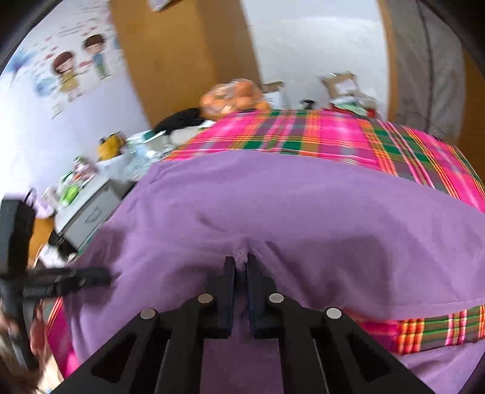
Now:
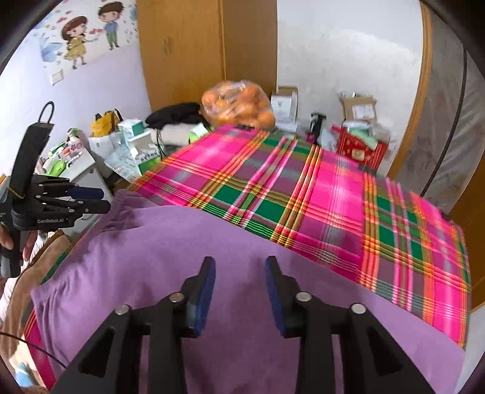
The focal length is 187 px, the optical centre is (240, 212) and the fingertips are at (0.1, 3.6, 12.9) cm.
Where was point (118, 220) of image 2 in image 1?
[159, 178]
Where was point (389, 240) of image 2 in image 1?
[395, 151]
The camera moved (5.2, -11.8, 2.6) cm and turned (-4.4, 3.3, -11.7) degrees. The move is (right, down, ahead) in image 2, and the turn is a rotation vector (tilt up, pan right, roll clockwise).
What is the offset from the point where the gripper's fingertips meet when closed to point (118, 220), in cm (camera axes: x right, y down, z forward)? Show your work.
Match in image 1: (159, 178)
Lens distortion: too large to triangulate
Estimated depth ≈ 25.1 cm
Right of the camera ≈ -19.3 cm
Down from the camera ≈ 1.3 cm
From the fingertips = (right, down, depth) − fingertips = (-19.3, 1.3, 25.1) − (0.1, 3.6, 12.9) = (-19.4, -2.3, 12.2) cm
Is that point where the fingertips would close? no
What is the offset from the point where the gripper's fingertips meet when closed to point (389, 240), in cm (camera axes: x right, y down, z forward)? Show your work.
Match in image 1: (395, 151)
Lens distortion: too large to triangulate
Estimated depth ≈ 22.4 cm
Right of the camera ≈ 23.7 cm
Down from the camera ≈ 4.4 cm
From the fingertips = (right, down, depth) − fingertips = (23.7, 4.4, 22.4) − (0.1, 3.6, 12.9) = (23.6, 0.8, 9.5) cm
Is that point where the fingertips would close? no
